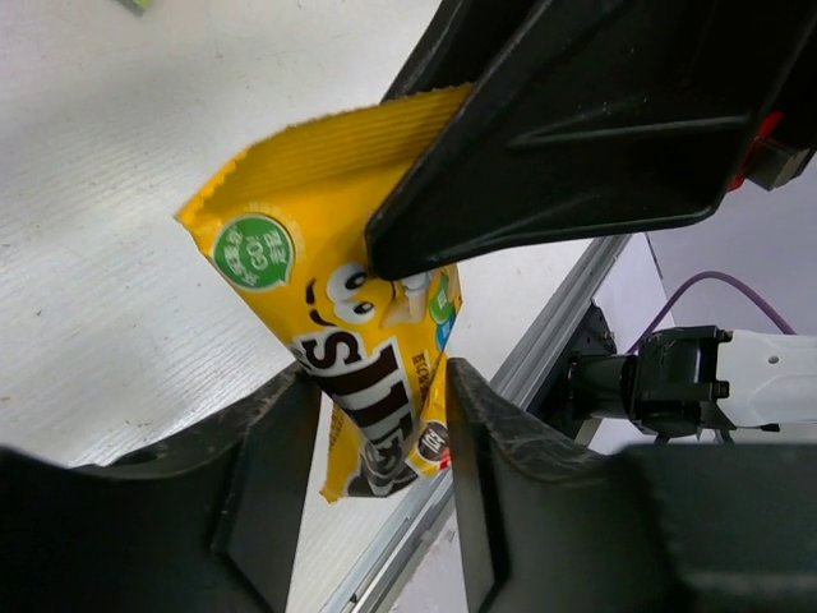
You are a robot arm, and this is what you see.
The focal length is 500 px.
The straight-line distance between the gripper tips and the yellow candy pack @ <345, 319> is 41 mm.
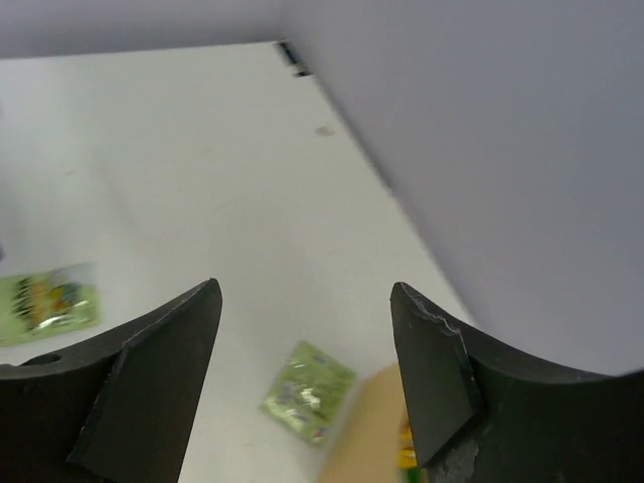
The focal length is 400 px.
The straight-line distance between the gripper tips and the blurred bag @ <367, 438> is 334 mm.
